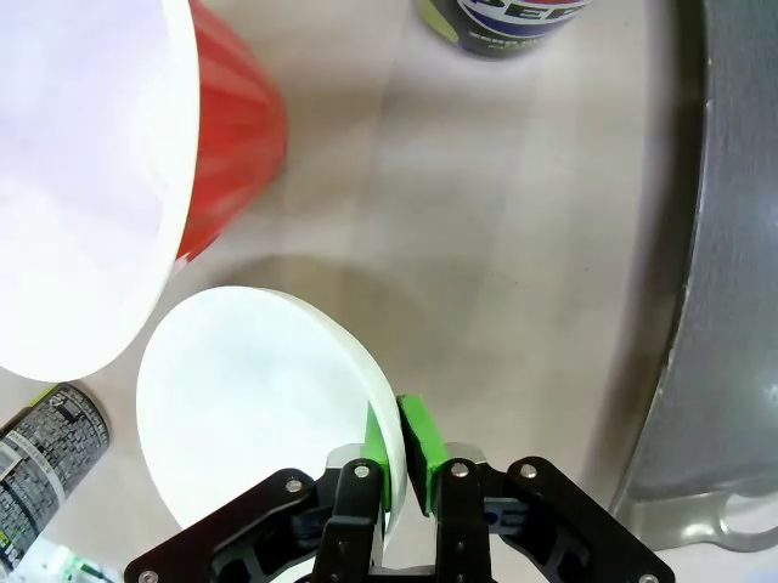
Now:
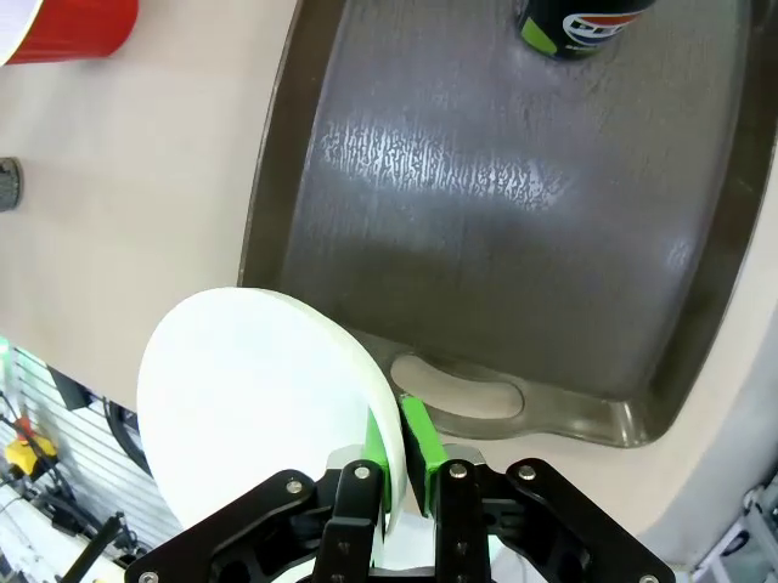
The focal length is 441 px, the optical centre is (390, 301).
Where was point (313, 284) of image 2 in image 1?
[656, 475]
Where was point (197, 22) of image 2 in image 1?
[454, 140]
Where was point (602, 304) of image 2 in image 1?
out of view
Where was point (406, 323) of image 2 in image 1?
[733, 473]
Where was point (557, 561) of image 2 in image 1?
on the gripper
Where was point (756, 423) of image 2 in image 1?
out of view
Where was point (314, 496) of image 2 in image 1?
on the gripper
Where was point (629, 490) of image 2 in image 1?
out of view
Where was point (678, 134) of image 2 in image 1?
out of view
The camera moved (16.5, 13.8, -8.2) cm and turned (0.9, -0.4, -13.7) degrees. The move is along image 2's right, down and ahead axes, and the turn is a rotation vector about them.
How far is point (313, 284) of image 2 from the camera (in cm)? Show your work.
In image 1: (656, 475)
Lens distortion: too large to triangulate
Depth by eye ≈ 27.3 cm
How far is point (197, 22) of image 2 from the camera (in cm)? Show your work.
In image 1: (454, 140)
Lens distortion: too large to triangulate
Depth by eye ≈ 23.3 cm
